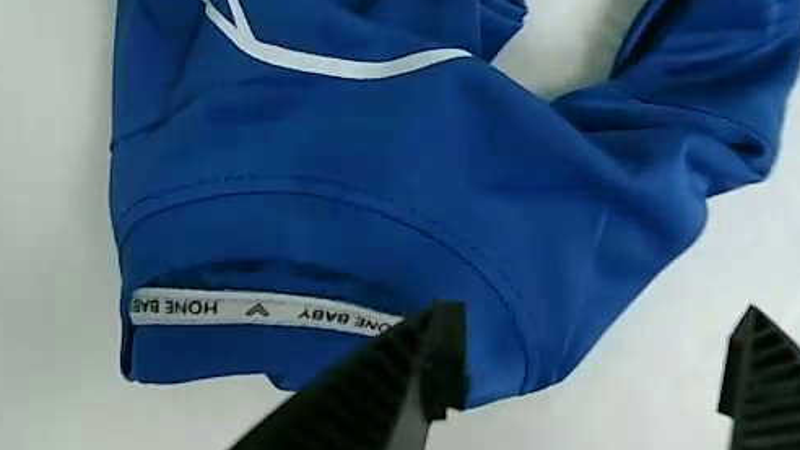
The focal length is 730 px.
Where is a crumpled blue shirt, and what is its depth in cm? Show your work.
Location: (402, 140)
Opposite edges: (113, 95), (780, 143)
Apparent span = √((780 - 113)² + (143 - 95)²) = 669 px
Actual span ≈ 18.0 cm
Depth = focal length × actual span / apparent span = 730 × 18.0 / 669 = 19.6 cm
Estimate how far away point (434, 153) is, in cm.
18.7
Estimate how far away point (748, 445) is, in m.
0.093
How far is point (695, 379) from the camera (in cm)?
22.3
